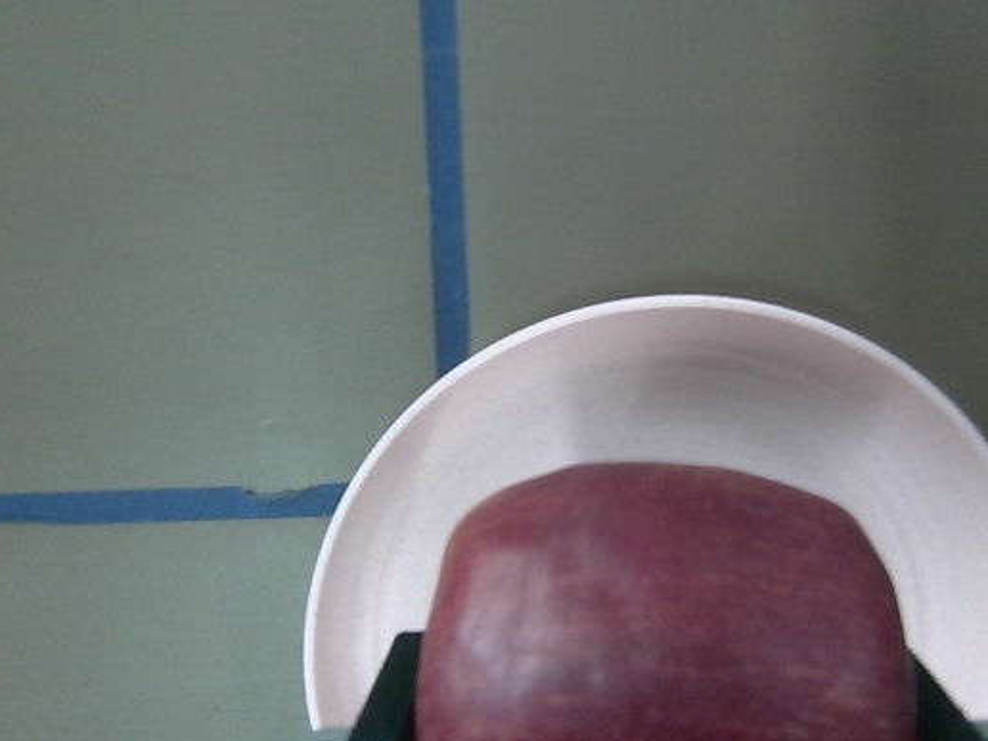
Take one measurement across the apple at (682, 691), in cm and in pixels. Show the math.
Physical span ≈ 6.6 cm
Endpoints: (418, 691), (912, 691)
Apparent span = 912 − 418 = 494 px
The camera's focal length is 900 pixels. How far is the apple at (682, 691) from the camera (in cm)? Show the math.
Distance from the camera = focal length × physical span ÷ apparent span = 900 × 6.6 ÷ 494 = 12.0 cm
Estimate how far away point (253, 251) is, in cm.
25.4
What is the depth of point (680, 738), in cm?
10.9
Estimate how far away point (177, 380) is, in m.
0.261
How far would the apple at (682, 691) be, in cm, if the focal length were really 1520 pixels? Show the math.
Distance from the camera = focal length × physical span ÷ apparent span = 1520 × 6.6 ÷ 494 = 20.3 cm
